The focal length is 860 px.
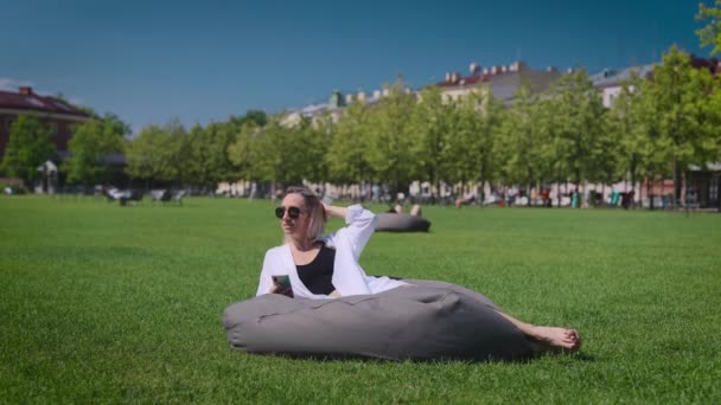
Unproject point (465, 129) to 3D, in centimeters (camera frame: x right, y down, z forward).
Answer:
(860, -597, 7012)

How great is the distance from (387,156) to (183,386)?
217 feet

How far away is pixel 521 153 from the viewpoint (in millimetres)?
66875

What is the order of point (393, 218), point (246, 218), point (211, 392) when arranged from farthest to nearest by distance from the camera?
point (246, 218), point (393, 218), point (211, 392)

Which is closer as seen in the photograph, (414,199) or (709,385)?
(709,385)

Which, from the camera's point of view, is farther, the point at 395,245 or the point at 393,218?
the point at 393,218

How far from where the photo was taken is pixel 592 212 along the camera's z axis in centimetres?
5103

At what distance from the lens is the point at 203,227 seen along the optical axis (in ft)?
97.9

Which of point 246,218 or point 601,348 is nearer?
point 601,348

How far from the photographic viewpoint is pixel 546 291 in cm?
1193

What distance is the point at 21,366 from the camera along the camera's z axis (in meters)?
6.61

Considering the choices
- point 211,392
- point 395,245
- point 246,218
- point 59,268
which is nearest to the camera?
point 211,392

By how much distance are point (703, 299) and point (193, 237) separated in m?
16.0

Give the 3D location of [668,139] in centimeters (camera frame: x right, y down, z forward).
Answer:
(1908, -393, 5309)

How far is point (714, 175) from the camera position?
65.4 metres

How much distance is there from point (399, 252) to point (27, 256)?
7.72m

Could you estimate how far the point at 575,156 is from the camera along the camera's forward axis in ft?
206

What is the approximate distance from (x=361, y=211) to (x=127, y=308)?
157 inches

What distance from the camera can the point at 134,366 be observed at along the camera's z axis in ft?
21.9

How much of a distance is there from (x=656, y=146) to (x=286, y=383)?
52.3 metres

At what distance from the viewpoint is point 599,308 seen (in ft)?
33.9

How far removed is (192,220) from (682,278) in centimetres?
2508

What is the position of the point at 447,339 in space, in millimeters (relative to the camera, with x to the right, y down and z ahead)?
(681, 1070, 6688)
